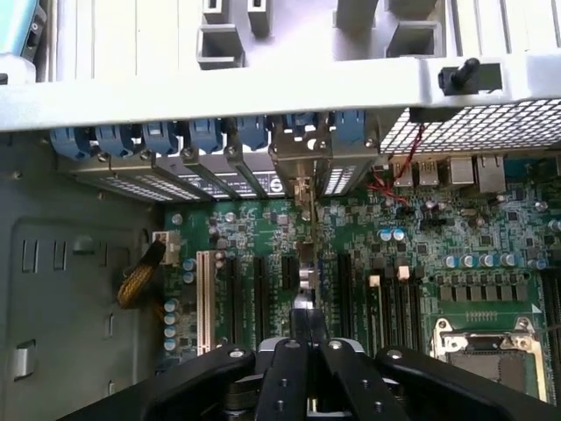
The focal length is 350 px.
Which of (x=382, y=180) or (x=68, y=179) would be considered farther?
(x=382, y=180)

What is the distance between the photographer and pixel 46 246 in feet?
0.51

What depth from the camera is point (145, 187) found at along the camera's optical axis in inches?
8.03

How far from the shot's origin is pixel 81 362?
0.18 metres

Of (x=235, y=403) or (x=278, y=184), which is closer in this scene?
(x=235, y=403)

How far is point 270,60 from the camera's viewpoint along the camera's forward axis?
11.37 inches

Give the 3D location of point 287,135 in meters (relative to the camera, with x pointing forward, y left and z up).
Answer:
(0.151, -0.004, 0.035)

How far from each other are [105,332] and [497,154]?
26.8 cm

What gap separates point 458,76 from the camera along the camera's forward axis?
108 millimetres

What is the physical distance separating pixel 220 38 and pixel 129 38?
0.341ft

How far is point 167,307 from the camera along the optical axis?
253mm

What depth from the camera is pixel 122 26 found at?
12.09 inches

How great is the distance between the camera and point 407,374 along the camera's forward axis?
0.09m

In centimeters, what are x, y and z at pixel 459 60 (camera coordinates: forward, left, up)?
(11.2, -5.9, 5.1)

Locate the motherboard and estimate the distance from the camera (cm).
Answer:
(421, 263), 24.9 cm

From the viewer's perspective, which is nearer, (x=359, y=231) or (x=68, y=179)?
(x=68, y=179)

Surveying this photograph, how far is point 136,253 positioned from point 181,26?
0.671 ft
